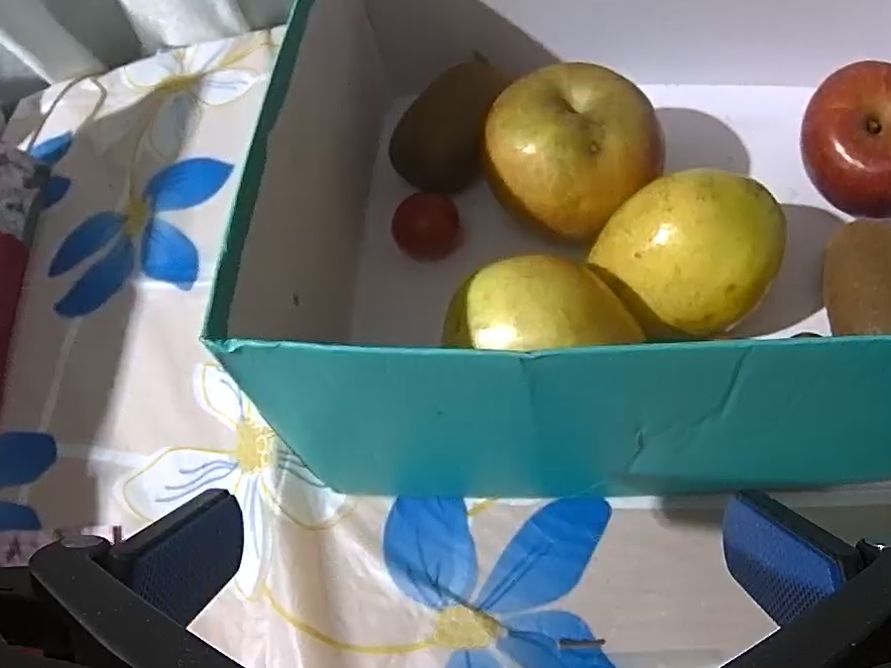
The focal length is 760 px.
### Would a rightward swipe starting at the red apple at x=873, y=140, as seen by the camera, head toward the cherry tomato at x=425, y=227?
no

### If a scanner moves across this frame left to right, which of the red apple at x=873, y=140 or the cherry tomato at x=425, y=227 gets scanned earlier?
the cherry tomato

